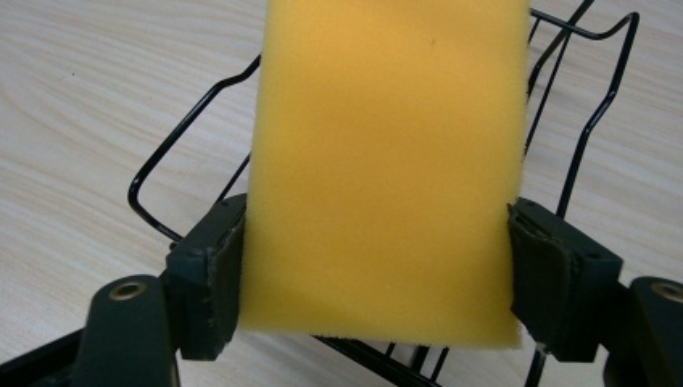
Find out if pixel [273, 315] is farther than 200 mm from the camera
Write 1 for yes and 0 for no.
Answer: 0
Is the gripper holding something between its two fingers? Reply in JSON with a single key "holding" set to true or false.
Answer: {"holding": true}
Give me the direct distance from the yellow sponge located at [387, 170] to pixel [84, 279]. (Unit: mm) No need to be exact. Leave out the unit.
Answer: 167
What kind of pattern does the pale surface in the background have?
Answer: Wood grain
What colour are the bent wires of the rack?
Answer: Black
